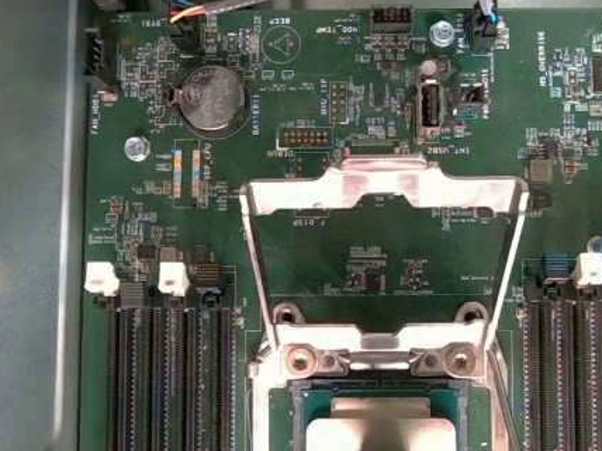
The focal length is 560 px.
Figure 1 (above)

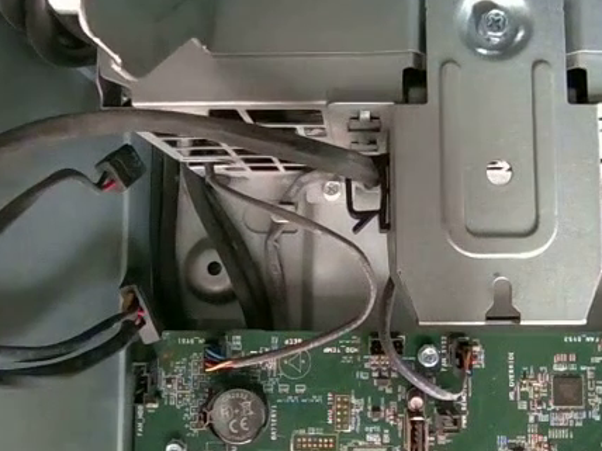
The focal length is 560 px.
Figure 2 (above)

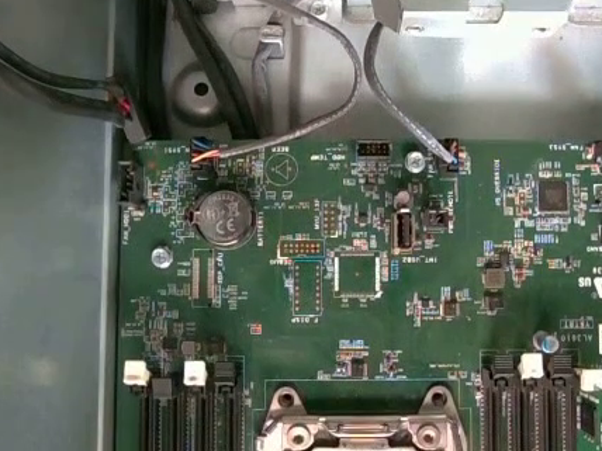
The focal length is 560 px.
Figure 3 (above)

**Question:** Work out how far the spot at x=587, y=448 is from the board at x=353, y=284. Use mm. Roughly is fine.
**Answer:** 98 mm

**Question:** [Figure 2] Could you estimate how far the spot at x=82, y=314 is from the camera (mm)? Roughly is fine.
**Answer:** 178 mm

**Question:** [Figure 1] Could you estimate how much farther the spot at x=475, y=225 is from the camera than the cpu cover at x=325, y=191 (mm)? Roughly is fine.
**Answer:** 46 mm

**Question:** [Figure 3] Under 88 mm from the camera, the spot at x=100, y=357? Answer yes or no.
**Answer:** no

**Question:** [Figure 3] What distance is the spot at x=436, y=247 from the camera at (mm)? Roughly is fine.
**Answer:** 203 mm

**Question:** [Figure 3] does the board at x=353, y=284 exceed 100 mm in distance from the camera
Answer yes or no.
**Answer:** yes

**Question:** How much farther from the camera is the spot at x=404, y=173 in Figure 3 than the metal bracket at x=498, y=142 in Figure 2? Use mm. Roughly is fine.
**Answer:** 80 mm

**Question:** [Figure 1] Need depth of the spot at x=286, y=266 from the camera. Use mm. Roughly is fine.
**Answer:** 169 mm

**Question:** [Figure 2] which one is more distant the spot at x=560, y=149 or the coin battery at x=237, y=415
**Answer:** the coin battery at x=237, y=415

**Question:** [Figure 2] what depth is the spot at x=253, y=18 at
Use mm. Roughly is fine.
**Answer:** 137 mm

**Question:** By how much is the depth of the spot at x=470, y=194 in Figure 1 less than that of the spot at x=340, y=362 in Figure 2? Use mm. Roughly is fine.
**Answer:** 90 mm

